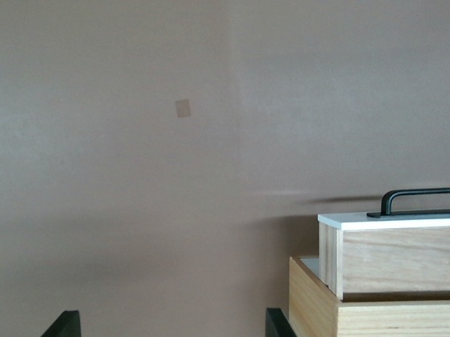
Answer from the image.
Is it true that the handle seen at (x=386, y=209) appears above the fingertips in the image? yes
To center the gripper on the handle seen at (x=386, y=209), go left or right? right
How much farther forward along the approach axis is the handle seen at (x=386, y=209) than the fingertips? roughly 31.7 centimeters
